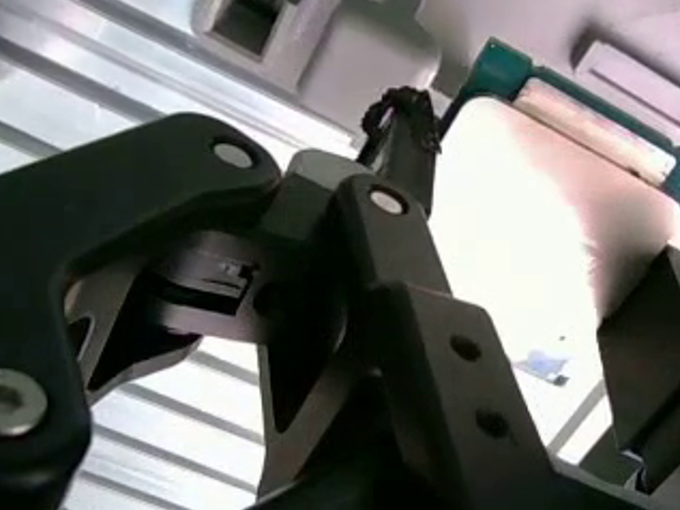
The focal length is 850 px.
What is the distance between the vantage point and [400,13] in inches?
8.62

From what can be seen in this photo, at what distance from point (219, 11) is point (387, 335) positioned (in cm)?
25.7

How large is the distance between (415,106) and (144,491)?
437mm

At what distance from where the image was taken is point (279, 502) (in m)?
0.073

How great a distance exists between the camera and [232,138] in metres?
0.111

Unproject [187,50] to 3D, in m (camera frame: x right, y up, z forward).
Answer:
(-0.063, 0.087, 0.377)

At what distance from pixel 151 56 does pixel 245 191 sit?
0.973 feet

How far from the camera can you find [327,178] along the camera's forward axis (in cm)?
12.2

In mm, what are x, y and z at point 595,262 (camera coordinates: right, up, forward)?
(44, -1, 143)

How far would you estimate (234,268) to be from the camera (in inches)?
4.18

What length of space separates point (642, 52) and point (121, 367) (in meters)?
0.290

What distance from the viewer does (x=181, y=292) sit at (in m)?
0.107

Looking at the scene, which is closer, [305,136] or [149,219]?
[149,219]

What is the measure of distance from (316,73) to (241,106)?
0.175m

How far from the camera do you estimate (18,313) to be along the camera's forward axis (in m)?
0.075

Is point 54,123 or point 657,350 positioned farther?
point 54,123

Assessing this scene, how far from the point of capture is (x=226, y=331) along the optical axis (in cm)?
11.0

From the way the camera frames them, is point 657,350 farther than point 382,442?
Yes

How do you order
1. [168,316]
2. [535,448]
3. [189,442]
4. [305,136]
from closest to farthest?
1. [535,448]
2. [168,316]
3. [305,136]
4. [189,442]

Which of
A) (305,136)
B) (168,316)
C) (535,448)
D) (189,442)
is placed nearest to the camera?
(535,448)

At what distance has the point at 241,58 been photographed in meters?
0.329

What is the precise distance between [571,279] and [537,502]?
0.080 metres

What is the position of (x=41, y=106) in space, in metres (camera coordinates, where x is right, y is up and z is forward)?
(-0.130, 0.066, 0.401)
